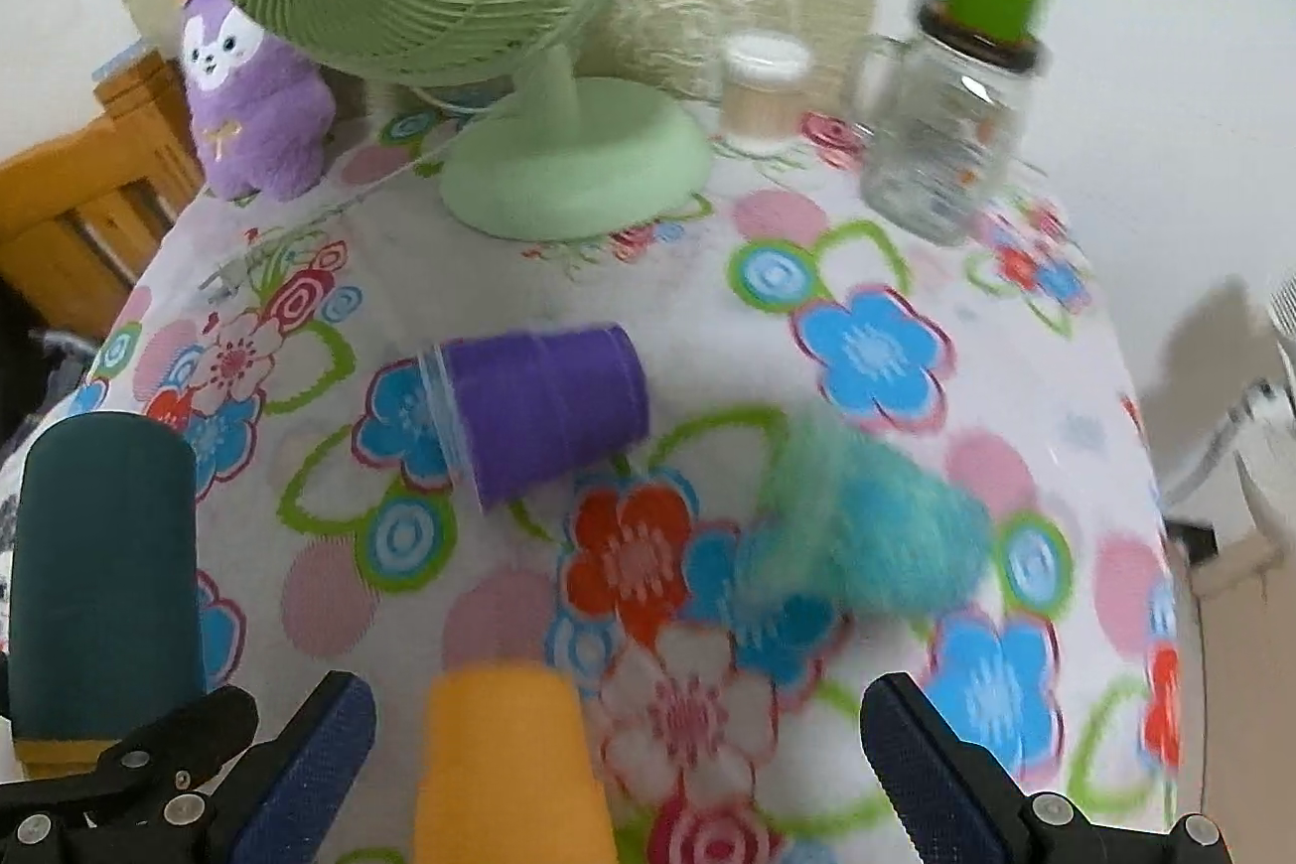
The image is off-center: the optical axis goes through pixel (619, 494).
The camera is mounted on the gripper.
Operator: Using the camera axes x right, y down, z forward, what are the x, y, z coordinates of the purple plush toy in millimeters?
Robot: (-254, -281, 305)
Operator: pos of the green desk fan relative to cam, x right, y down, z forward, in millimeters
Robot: (-32, -211, 325)
